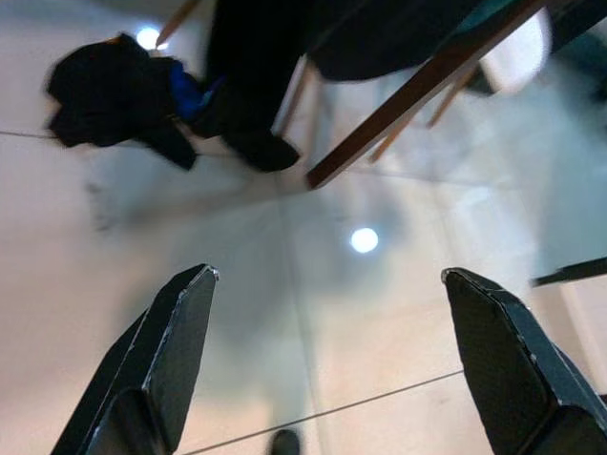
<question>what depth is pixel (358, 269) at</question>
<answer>Around 95.8 cm.</answer>
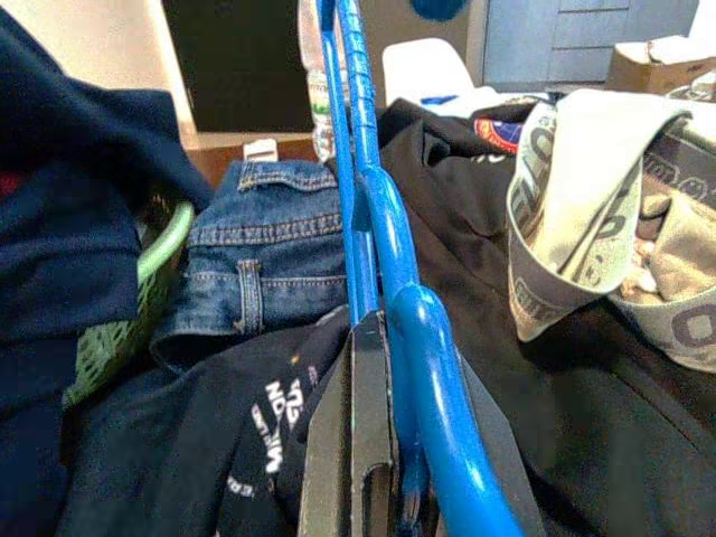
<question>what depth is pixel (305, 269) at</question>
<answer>Around 28.9 cm.</answer>
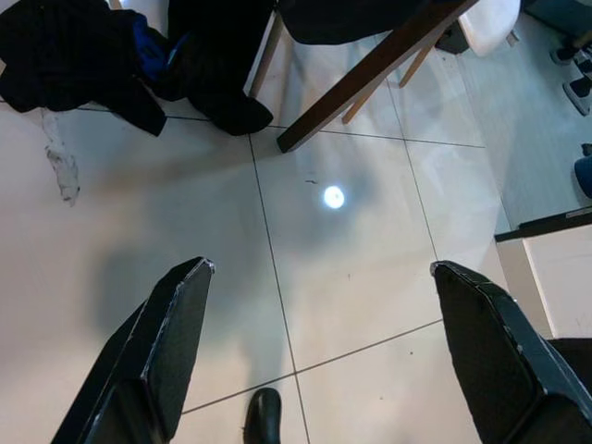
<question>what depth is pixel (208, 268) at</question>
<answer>Around 11.0 cm.</answer>
